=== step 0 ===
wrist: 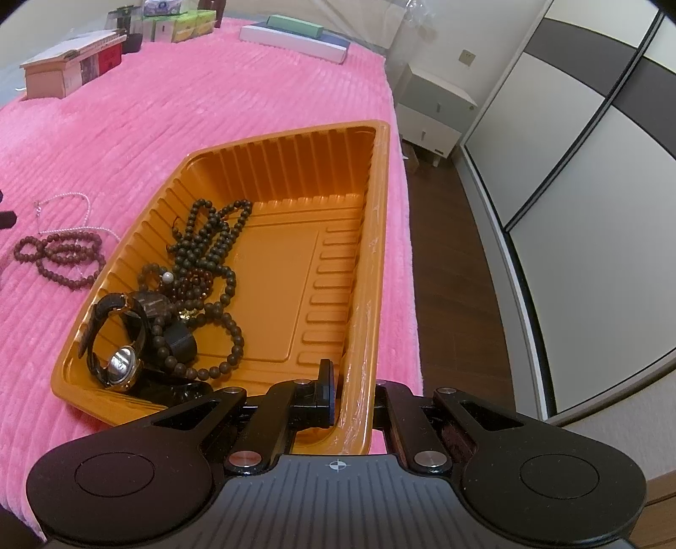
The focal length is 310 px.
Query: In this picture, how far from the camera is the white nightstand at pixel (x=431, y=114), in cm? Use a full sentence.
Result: The z-distance from the camera to the white nightstand at pixel (x=431, y=114) is 146.1 cm.
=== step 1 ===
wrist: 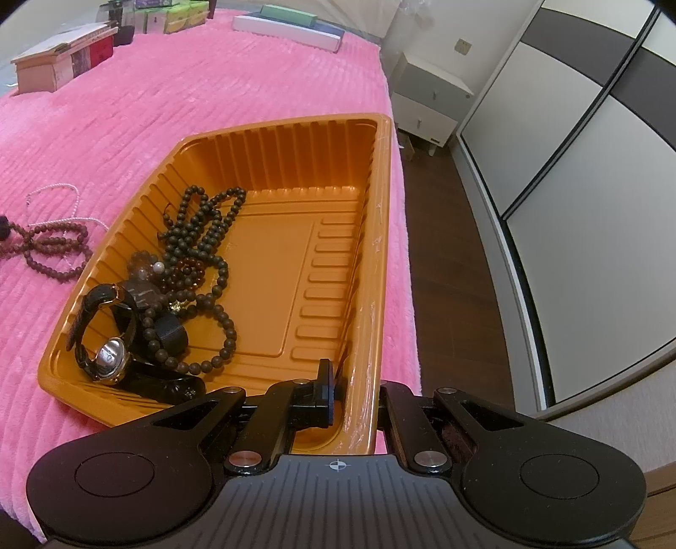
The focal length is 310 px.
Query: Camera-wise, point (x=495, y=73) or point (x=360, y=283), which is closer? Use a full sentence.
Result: Depth-wise, of point (x=495, y=73) and point (x=360, y=283), the nearer is point (x=360, y=283).
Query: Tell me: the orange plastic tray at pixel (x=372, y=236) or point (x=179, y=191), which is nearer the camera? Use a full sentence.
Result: Comparing how far the orange plastic tray at pixel (x=372, y=236) and point (x=179, y=191) are from the camera, the nearer is the orange plastic tray at pixel (x=372, y=236).
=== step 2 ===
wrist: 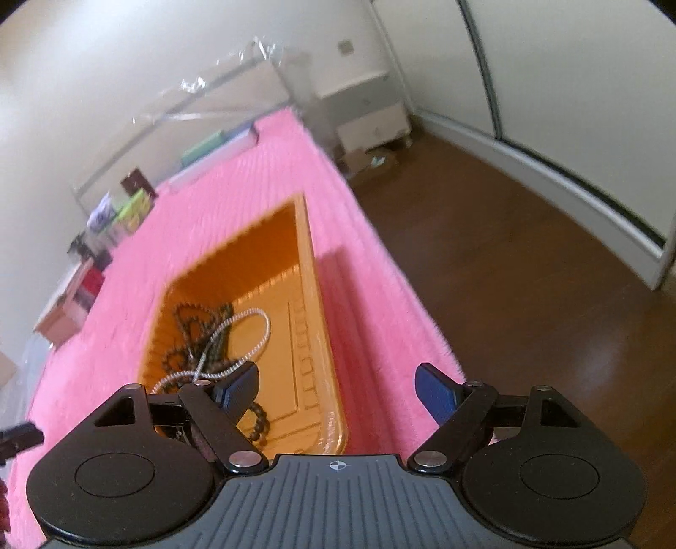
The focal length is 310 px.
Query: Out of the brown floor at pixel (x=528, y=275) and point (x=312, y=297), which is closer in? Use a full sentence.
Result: Depth-wise, of the brown floor at pixel (x=528, y=275) and point (x=312, y=297), the nearer is point (x=312, y=297).
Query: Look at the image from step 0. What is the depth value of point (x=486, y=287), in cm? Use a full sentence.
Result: Along the camera's viewing axis, point (x=486, y=287) is 126.9 cm out.
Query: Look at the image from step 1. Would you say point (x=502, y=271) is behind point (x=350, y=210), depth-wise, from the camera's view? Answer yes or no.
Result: yes
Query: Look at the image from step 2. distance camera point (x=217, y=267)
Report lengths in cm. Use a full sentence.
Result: Point (x=217, y=267) sits 35.1 cm from the camera.
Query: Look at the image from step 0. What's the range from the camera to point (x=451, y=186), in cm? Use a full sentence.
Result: The image puts point (x=451, y=186) at a depth of 166.9 cm.
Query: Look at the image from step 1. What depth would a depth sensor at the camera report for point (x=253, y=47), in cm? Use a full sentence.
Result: Looking through the camera, point (x=253, y=47) is about 63.3 cm away.
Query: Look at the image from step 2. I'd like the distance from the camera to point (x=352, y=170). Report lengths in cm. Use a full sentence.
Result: Point (x=352, y=170) has a depth from the camera of 165.7 cm.
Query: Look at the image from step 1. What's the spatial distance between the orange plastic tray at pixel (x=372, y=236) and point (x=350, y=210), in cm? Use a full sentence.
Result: A straight line from the orange plastic tray at pixel (x=372, y=236) to point (x=350, y=210) would be 11.7 cm long.
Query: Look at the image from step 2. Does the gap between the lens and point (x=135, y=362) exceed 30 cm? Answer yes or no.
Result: yes
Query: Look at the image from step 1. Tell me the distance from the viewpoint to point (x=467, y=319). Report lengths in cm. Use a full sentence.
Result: From the look of it, point (x=467, y=319) is 109.8 cm from the camera.
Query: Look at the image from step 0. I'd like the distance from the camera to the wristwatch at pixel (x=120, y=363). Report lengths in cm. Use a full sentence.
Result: Looking through the camera, the wristwatch at pixel (x=120, y=363) is about 17.4 cm away.
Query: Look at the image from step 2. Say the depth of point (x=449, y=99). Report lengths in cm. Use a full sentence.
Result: From the look of it, point (x=449, y=99) is 133.0 cm from the camera.
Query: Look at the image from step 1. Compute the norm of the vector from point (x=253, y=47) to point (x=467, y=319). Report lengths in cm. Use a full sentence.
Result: The distance of point (x=253, y=47) from point (x=467, y=319) is about 113.6 cm.
